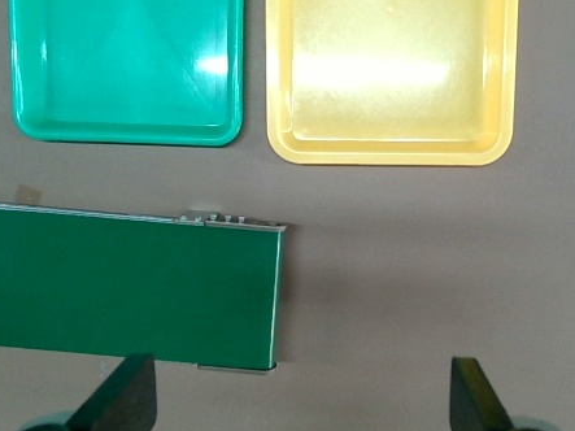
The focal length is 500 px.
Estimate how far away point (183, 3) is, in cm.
55.6
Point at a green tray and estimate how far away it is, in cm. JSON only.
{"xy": [127, 3], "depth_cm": 55.8}
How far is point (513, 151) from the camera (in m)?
0.571
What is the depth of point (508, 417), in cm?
11.6
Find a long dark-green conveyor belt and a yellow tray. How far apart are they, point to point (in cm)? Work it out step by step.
Long dark-green conveyor belt: pixel (79, 282), depth ≈ 52.2 cm
Yellow tray: pixel (390, 17), depth ≈ 55.5 cm
Gap across the image ≈ 43.5 cm
Depth gap = 55.5 − 52.2 = 3.3 cm
Distance = √(gap across the image² + depth gap²) = √(43.5² + 3.3²) = 43.6 cm
